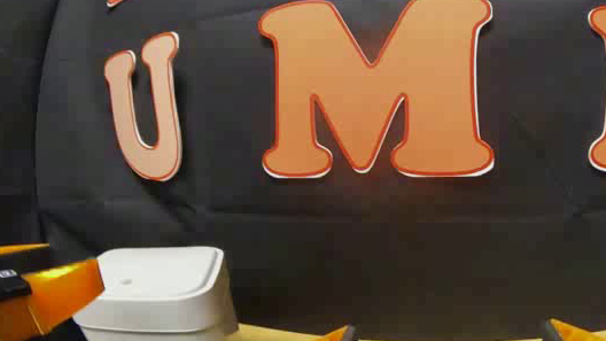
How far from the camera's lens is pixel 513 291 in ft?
2.224

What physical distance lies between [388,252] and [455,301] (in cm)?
20.0

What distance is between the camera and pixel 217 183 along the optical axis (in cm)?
87.4

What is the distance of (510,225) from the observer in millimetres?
658

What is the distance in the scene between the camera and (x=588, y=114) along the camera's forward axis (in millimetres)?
567

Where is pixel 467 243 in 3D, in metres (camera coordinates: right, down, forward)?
(0.329, 0.175, 0.695)

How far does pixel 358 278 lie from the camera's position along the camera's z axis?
0.791 m

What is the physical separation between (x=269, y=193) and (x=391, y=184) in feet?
0.902

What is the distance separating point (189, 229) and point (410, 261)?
1.814ft

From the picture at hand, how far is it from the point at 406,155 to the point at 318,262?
0.337 meters

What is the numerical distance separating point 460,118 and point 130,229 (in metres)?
0.940

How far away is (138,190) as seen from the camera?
96.8 cm

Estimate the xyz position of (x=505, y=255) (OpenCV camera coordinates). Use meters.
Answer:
(0.408, 0.207, 0.671)

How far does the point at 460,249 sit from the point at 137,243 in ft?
2.886

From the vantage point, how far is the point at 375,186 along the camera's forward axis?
73.8 cm

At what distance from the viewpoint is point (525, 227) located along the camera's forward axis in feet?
2.125

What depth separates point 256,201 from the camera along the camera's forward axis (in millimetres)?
845

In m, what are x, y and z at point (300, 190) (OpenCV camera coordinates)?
(-0.007, 0.047, 0.800)
